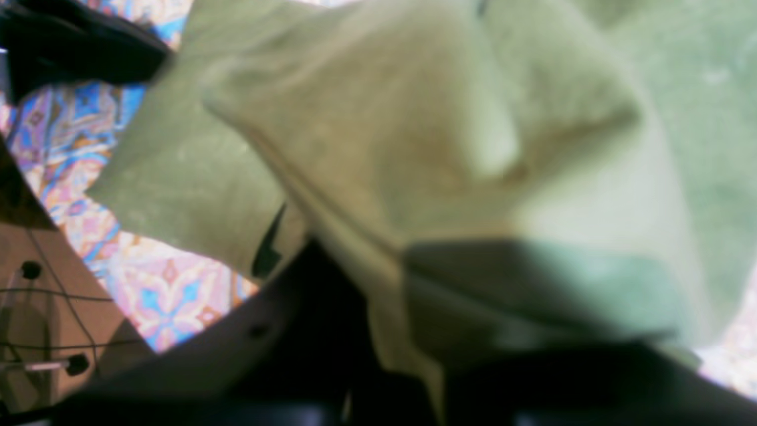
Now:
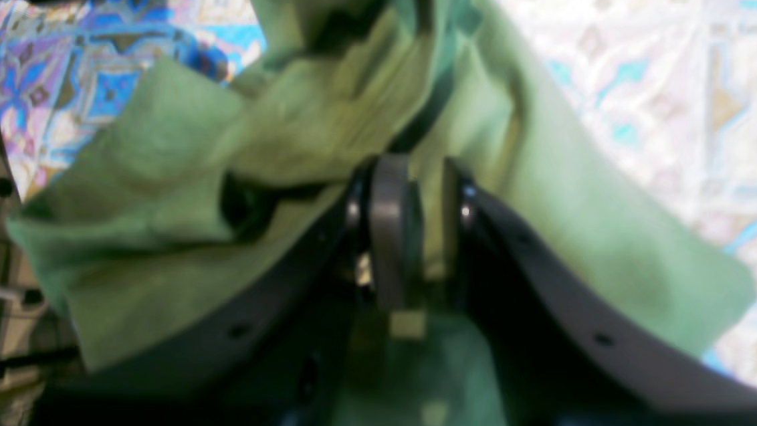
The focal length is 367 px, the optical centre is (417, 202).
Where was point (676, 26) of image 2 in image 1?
out of view
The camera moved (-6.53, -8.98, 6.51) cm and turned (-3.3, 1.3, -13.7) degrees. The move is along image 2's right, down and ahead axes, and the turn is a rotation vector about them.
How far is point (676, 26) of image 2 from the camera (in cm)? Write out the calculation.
Same point in image 1: out of view, so can't triangulate
Depth by eye ≈ 15.7 cm
